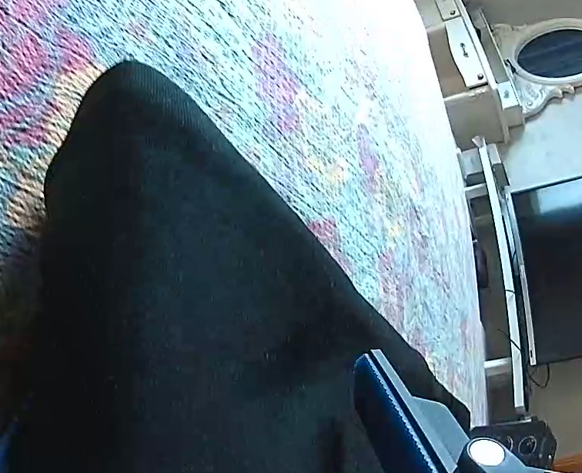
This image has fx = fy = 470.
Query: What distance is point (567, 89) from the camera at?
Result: 2.46 meters.
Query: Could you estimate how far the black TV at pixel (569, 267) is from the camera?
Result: 1.84 meters.
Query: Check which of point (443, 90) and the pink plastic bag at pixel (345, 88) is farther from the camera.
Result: Not in this picture.
